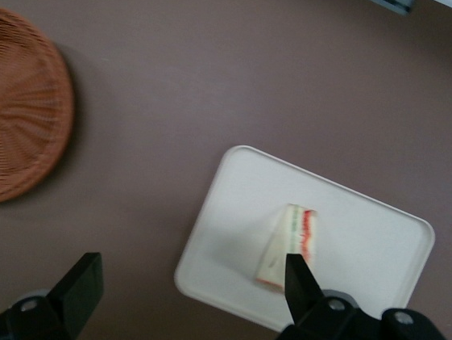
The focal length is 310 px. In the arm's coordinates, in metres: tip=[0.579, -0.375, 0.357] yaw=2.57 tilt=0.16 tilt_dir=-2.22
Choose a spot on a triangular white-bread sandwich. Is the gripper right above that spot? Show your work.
Triangular white-bread sandwich: pixel (293, 235)
Going straight down, the gripper lands at: (208, 187)
Gap right in the image ≈ 0.140 m
Gap up in the image ≈ -0.081 m
Image right, in the arm's axes = (cos(yaw), sin(yaw)) = (cos(2.57), sin(2.57)) = (-0.841, 0.541)
Image up, in the arm's axes = (-sin(yaw), cos(yaw)) = (-0.541, -0.841)
Move = gap right × image right + gap up × image up = 0.140 × (-0.841, 0.541) + (-0.081) × (-0.541, -0.841) = (-0.074, 0.144) m
New position = tip + move = (0.579, -0.375) + (-0.074, 0.144) = (0.505, -0.231) m
Length of the move = √((-0.074)² + 0.144²) = 0.162 m
Lined up (within 0.02 m)? 0.162 ≥ 0.02, so no
